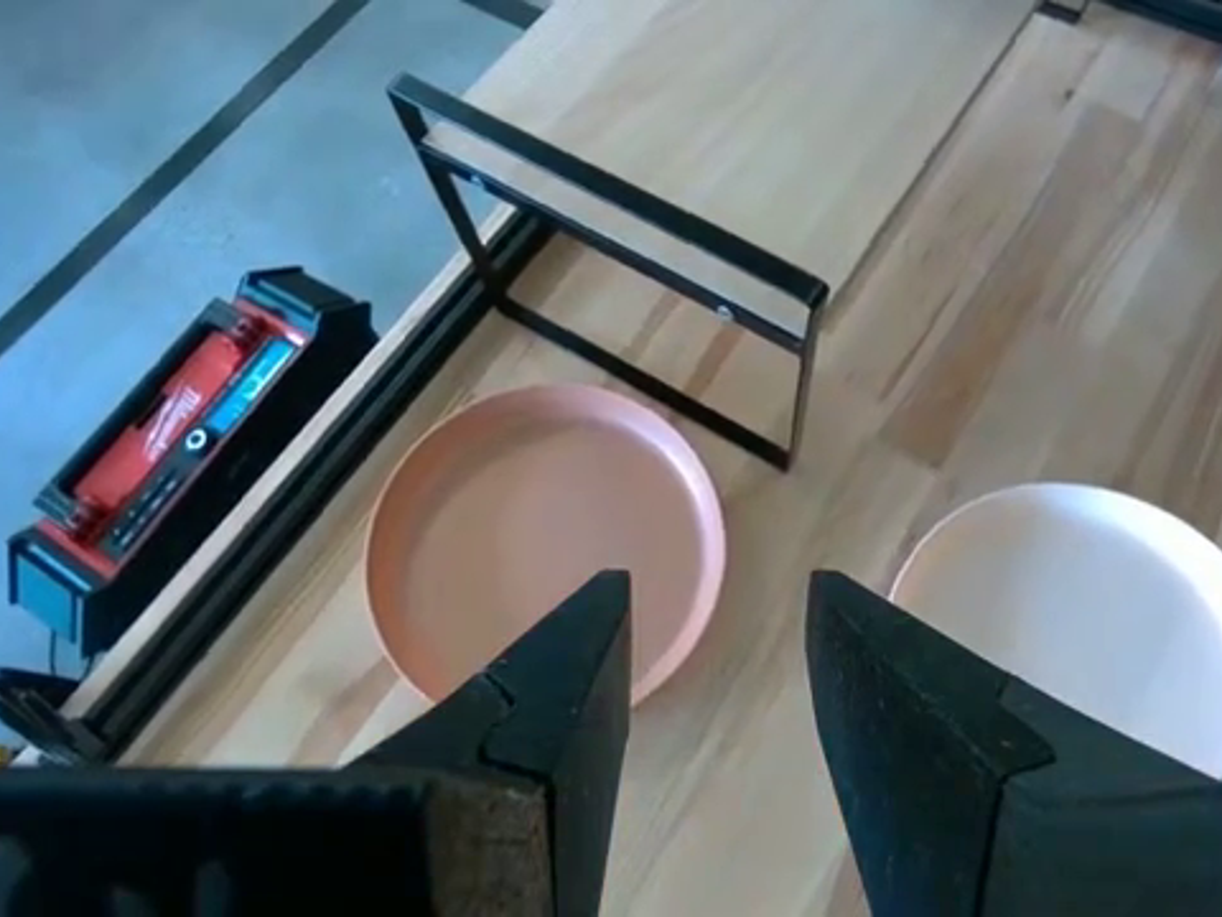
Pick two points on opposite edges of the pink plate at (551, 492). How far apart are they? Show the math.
Real size ≈ 18.6 cm
Opposite edges: (370, 540), (724, 545)
Apparent size = √((724 - 370)² + (545 - 540)²) = 354 px
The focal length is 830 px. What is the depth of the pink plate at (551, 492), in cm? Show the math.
Depth = focal length · real size / apparent size = 830 · 18.6 / 354 = 43.6 cm
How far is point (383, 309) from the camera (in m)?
1.552
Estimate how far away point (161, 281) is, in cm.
161.9
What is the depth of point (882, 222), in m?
0.332
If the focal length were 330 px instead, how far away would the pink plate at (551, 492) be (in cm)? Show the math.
Depth = focal length · real size / apparent size = 330 · 18.6 / 354 = 17.3 cm
